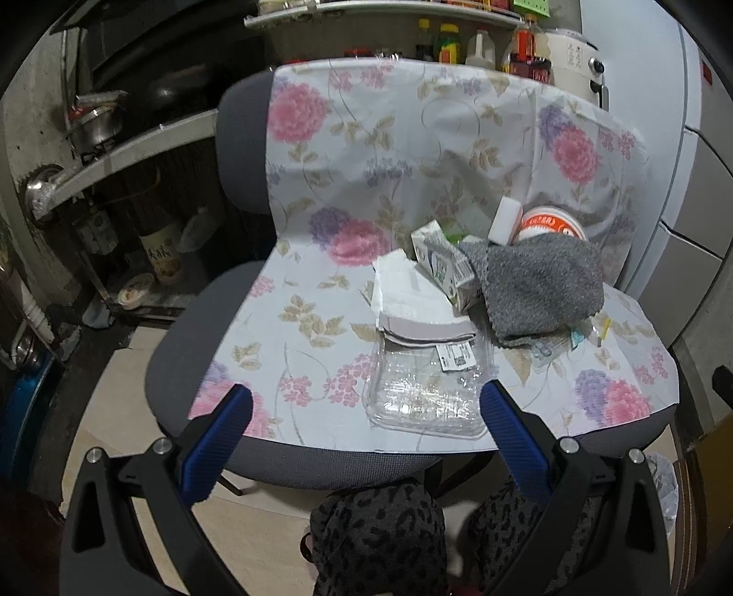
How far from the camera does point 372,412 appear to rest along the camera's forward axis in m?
0.274

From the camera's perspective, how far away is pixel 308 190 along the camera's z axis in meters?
0.440

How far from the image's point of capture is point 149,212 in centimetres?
94.5

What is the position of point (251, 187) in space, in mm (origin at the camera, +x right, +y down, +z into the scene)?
(-205, -218, 443)

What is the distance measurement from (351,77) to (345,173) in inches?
6.84

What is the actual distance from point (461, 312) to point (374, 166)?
0.258m

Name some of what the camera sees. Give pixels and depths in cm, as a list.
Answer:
- floral cloth (367, 161): 40.0 cm
- orange-lidded tub (550, 225): 35.3 cm
- white folded paper (412, 294): 36.7 cm

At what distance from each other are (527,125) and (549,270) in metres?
0.273

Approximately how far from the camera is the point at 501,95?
12.88 inches

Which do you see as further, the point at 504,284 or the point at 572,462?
the point at 504,284

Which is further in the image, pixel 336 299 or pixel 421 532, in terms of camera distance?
pixel 336 299

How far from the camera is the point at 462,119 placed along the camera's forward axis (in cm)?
35.0

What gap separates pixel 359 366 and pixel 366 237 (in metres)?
0.267

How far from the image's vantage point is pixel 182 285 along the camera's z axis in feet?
3.332

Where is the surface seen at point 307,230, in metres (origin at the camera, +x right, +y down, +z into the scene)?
(-0.109, -0.147, 0.502)

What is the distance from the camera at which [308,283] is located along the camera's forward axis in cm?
45.3

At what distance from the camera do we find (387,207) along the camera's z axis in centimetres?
44.9

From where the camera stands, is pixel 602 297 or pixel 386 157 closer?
pixel 602 297
